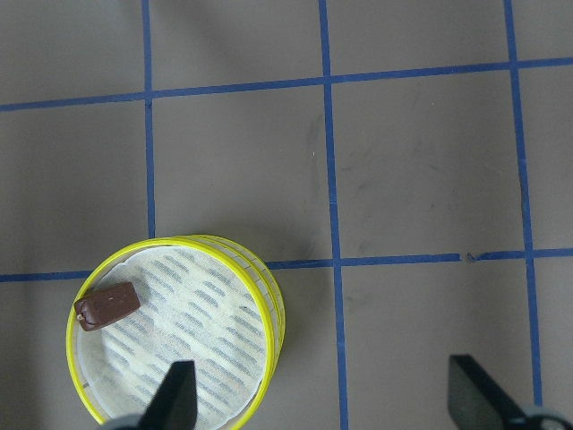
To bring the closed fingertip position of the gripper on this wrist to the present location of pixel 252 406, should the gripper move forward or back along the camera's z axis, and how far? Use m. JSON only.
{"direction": "forward", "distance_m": 0.254}

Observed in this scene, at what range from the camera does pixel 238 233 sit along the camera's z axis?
547mm

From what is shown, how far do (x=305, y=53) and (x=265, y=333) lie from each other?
36.1 cm

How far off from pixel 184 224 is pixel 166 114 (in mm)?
152

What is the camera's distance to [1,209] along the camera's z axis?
22.75 inches

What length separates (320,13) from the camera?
0.55 meters

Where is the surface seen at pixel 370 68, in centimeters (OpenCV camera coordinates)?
(10.2, -18.8, 54.0)

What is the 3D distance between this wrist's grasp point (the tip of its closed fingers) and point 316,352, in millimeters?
393

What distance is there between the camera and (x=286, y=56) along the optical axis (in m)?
0.55

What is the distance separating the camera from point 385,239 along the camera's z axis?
20.88 inches

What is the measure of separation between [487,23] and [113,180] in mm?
535

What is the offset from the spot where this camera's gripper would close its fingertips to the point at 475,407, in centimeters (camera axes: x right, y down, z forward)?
(4.5, -0.1, -3.5)

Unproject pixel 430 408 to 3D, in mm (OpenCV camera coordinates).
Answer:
(174, 246, 518)

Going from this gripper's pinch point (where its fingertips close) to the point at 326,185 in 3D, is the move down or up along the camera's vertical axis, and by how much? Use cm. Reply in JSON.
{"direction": "up", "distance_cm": 9.4}

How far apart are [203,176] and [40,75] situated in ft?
0.91

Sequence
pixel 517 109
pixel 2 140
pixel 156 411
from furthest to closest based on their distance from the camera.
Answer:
pixel 2 140, pixel 517 109, pixel 156 411

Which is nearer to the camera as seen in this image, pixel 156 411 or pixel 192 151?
pixel 156 411

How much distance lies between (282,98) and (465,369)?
467mm

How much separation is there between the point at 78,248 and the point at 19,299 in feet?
0.37

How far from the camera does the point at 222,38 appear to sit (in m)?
0.56

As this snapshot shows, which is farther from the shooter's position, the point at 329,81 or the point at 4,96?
the point at 4,96

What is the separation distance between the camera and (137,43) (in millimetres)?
569

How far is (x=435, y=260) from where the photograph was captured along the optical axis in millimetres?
524

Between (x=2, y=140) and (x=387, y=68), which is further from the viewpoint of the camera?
(x=2, y=140)

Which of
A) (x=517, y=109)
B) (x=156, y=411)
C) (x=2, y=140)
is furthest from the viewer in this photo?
(x=2, y=140)

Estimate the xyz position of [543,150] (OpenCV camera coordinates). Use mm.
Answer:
(315, -78, 517)

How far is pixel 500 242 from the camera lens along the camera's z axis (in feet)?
1.70
